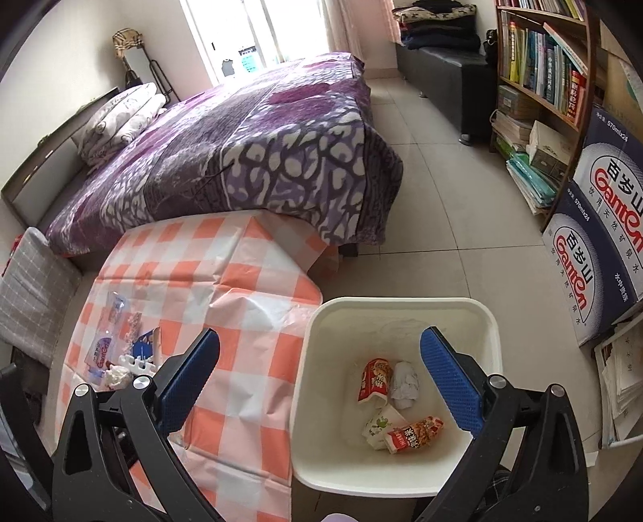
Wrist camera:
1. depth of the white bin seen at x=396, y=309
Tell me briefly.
11.1 inches, roughly.
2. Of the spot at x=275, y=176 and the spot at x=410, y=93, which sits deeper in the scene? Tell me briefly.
The spot at x=410, y=93, I'd say.
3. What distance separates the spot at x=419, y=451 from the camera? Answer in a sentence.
It's about 12.5 inches away.
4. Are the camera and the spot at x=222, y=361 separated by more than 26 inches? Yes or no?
No.
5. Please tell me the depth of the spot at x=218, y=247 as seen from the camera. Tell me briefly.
Somewhere near 15.7 inches.
